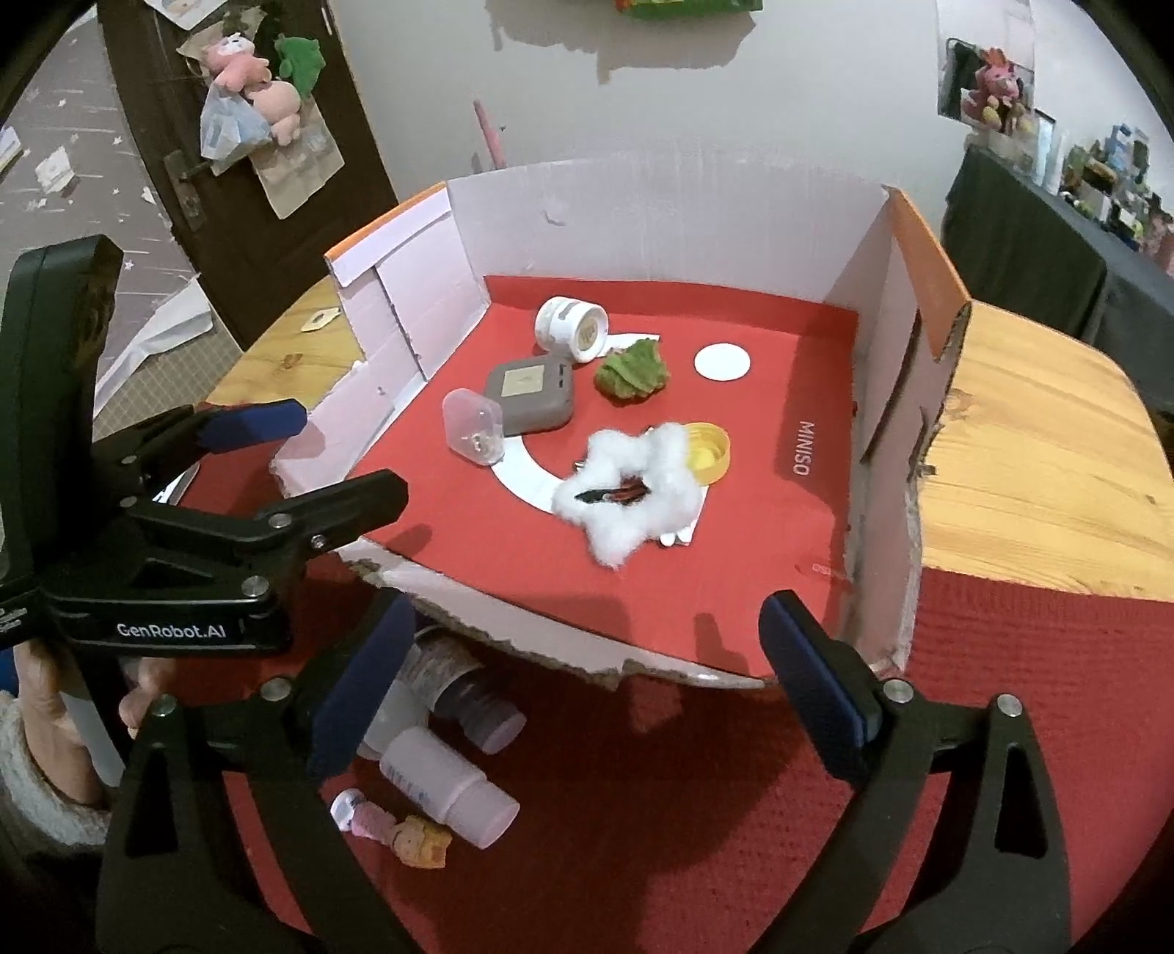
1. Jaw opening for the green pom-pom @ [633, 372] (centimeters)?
3.6 cm
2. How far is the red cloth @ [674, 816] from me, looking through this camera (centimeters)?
11.9 cm
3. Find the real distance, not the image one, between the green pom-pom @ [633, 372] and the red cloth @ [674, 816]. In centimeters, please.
19.8 cm
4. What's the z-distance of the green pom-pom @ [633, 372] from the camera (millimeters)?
224 mm
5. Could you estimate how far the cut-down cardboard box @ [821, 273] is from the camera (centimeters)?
20.7 cm
